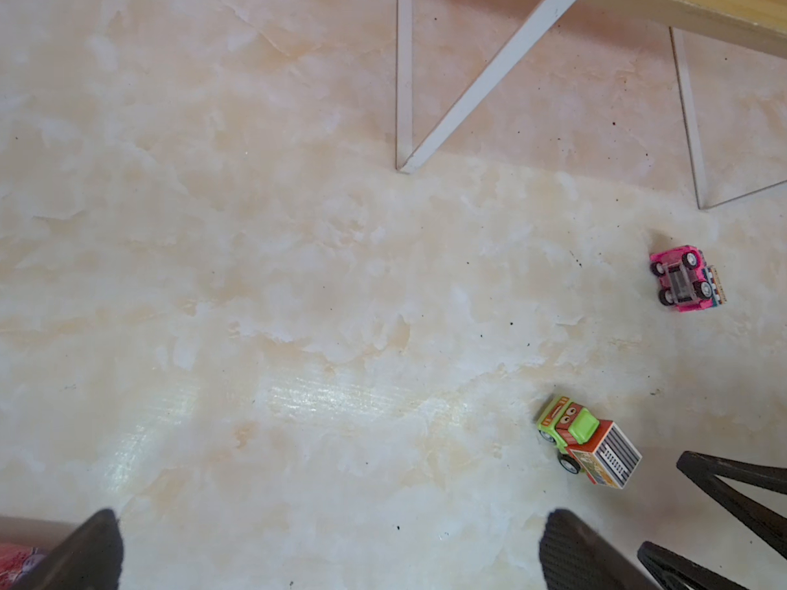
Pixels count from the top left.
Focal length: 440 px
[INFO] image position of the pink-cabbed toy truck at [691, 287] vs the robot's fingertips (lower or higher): higher
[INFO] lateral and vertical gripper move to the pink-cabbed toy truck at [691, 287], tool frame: 27.2 centimeters to the right; 6.6 centimeters down
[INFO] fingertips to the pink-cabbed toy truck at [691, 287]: 36.3 centimeters
